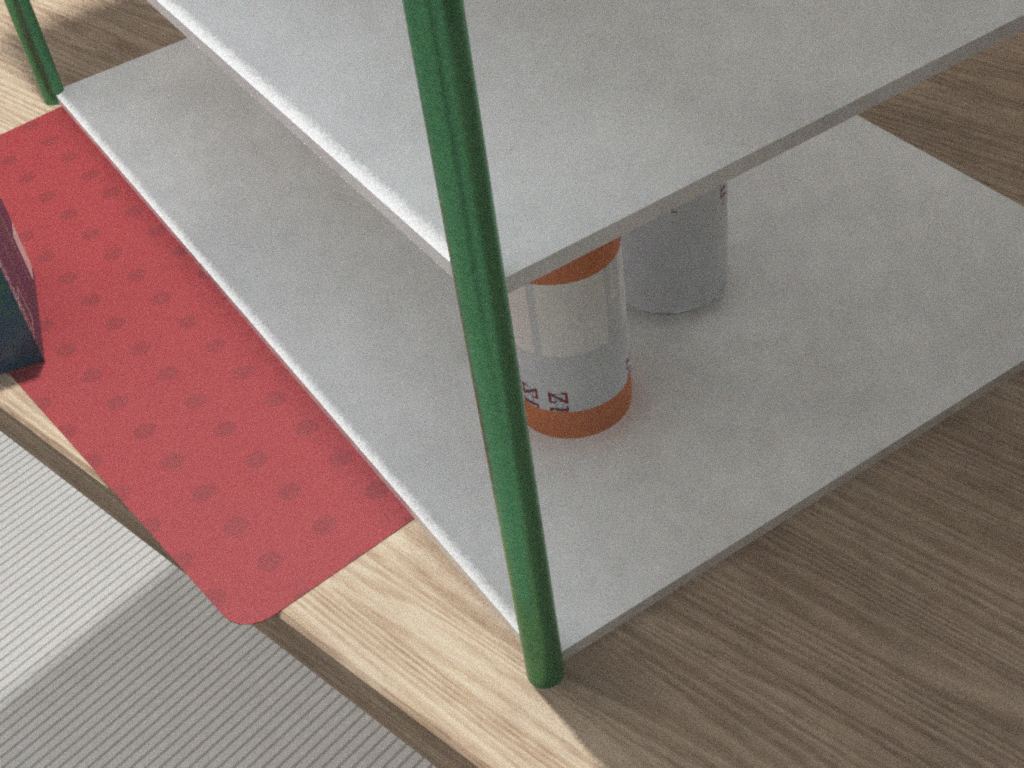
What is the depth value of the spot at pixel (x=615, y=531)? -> It's about 50.5 centimetres away.
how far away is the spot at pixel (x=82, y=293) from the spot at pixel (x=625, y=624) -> I get 33.4 centimetres.
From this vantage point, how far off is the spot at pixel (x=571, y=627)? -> It's roughly 47.5 centimetres from the lens.
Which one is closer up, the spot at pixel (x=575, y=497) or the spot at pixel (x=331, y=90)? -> The spot at pixel (x=331, y=90) is in front.
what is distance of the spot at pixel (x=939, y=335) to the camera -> The camera is 56.1 centimetres from the spot at pixel (x=939, y=335).
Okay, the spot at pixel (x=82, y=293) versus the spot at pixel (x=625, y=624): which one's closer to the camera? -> The spot at pixel (x=625, y=624) is closer to the camera.
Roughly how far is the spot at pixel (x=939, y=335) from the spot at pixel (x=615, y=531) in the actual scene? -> Best guess: 16.8 centimetres.
